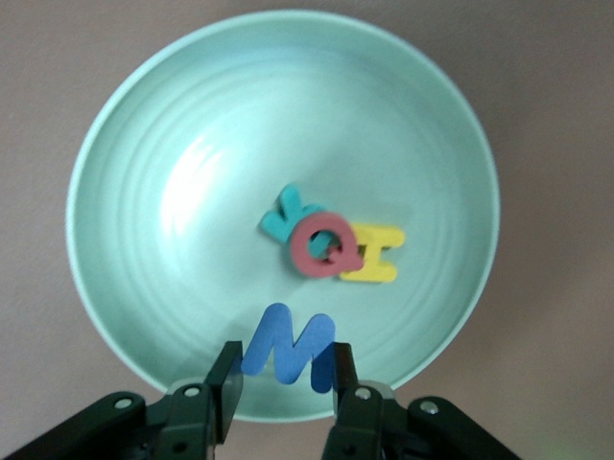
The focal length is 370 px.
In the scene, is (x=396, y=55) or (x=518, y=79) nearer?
(x=396, y=55)

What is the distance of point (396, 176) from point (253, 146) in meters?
0.075

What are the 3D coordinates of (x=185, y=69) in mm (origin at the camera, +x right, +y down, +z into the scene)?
(-51, -68, 152)

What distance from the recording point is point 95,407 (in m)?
0.107

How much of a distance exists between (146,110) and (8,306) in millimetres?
128

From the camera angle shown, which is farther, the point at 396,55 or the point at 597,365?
the point at 597,365

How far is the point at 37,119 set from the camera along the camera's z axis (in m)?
0.166

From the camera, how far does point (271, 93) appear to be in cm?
17.2

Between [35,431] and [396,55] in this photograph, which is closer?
[396,55]

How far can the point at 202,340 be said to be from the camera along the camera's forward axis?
0.669 ft

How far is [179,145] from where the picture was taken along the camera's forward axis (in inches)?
6.81

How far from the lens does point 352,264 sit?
7.32 inches

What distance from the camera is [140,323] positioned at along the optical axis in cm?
18.8

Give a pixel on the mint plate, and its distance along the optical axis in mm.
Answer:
(125, 144), 161 mm

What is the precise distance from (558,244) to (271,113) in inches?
7.46

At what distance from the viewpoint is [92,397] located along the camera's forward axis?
213mm

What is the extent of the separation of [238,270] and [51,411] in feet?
0.456

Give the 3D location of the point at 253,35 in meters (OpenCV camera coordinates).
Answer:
(-0.023, -0.080, 0.148)
